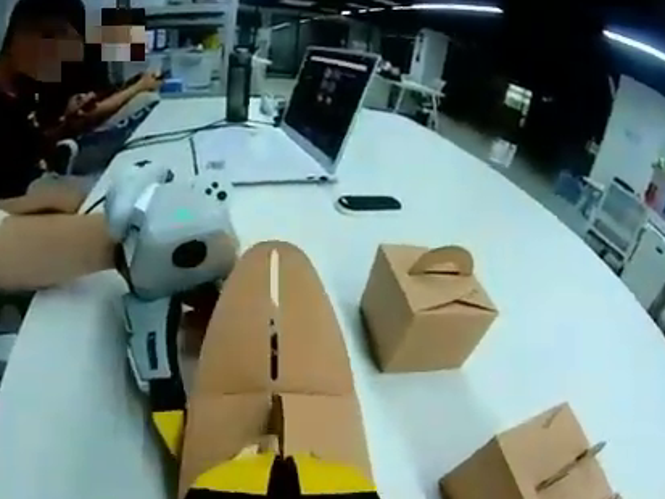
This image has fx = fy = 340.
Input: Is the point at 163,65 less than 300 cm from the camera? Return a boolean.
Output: True
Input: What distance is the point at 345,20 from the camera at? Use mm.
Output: The depth is 4802 mm.
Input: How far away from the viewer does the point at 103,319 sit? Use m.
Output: Looks like 0.280 m.
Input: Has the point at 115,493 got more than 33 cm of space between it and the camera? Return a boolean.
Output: False
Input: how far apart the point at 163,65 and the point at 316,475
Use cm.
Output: Best guess: 217.4 cm.
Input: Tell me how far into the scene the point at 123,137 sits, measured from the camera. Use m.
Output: It's roughly 1.106 m from the lens.
